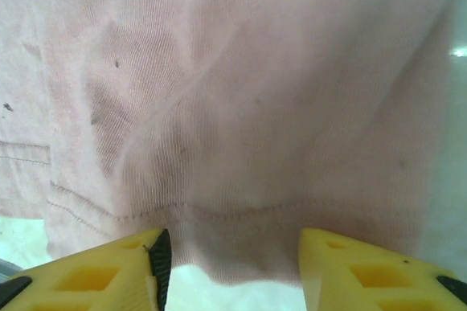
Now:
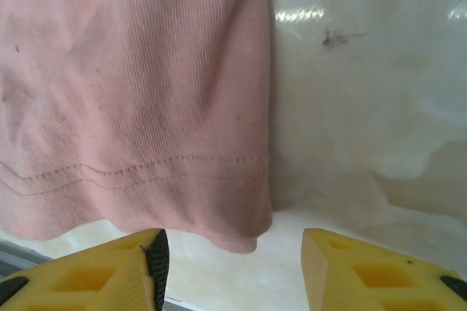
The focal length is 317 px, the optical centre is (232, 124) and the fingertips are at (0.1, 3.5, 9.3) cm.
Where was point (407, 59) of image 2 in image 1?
out of view
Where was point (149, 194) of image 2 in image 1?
[263, 243]
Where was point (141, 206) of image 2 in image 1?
[249, 255]
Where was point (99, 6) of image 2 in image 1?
[242, 23]
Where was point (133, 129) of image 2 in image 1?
[274, 170]
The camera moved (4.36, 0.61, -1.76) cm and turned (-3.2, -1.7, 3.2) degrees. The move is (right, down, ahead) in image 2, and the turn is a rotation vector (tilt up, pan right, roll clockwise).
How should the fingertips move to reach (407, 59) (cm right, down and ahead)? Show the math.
Match in image 1: out of view, so can't triangulate
Estimated depth: about 8.0 cm
Right of the camera = (x - centre x) * depth / focal length = (407 - 232) * 8.0 / 317 = 4.4 cm
Down from the camera = (y - centre y) * depth / focal length = (59 - 124) * 8.0 / 317 = -1.6 cm
Offset = (right, down, depth) - fingertips = (4.4, -1.6, 8.0) - (0.1, 3.5, 9.3) = (4.3, -5.1, -1.3) cm
Between the fingers? no
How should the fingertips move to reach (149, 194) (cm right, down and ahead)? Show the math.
Match in image 1: (263, 243)
Lens distortion: small
Without the rotation = (263, 243) rotated by (3.2, 1.7, -3.2) degrees = (278, 221)
Disparity in x = 278 - 149 = 129 px
Pixels from centre = 278 - 232 = 46 px
Depth = (focal length * move right - pixels from centre * move ahead) / disparity = (317 * 4.36 - 46 * (-1.76)) / 129 = (1382.12 - (-80.96)) / 129 = 1463.08 / 129 = 11.3 cm
Right of the camera = (x - centre x) * depth / focal length = (149 - 232) * 11.3 / 317 = -3.0 cm
Down from the camera = (y - centre y) * depth / focal length = (194 - 124) * 11.3 / 317 = 2.5 cm
Offset = (right, down, depth) - fingertips = (-3.0, 2.5, 11.3) - (0.1, 3.5, 9.3) = (-3.1, -1.0, 2.0) cm
Between the fingers? no
